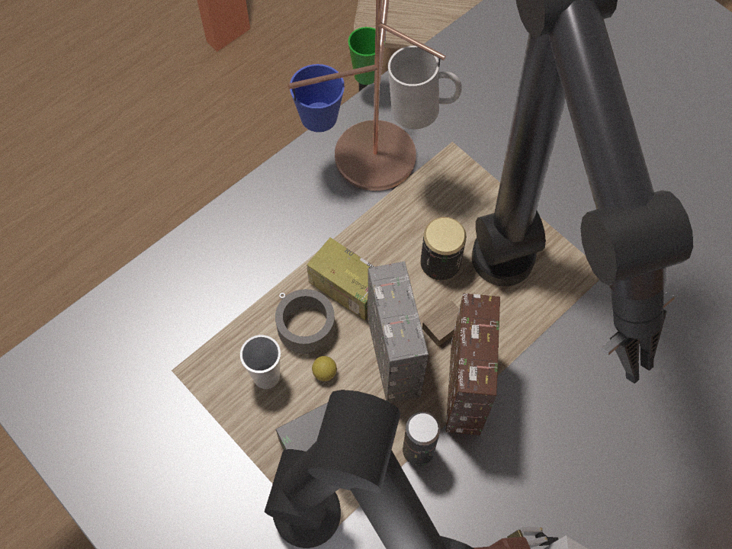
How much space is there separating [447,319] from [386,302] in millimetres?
211

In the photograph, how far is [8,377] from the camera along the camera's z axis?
157.6 centimetres

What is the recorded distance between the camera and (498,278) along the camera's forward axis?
5.337 ft

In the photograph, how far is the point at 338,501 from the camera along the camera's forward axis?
145.2 cm

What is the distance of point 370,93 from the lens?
1844mm

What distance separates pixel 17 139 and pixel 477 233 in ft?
5.457

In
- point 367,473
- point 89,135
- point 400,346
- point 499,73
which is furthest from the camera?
point 89,135

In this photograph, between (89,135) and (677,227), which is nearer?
(677,227)

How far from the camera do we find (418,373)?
4.750ft

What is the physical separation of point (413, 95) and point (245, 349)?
19.29 inches

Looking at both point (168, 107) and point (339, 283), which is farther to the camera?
point (168, 107)

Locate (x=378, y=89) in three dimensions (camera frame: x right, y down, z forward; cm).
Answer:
(2.2, -32.0, 158.0)

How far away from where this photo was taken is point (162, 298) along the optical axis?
1.643 m

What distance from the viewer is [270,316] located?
1.626 metres

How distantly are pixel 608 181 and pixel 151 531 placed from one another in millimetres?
912

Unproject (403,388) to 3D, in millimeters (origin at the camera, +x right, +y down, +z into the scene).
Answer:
(62, 187, 1502)

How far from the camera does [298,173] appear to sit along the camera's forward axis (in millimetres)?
1760
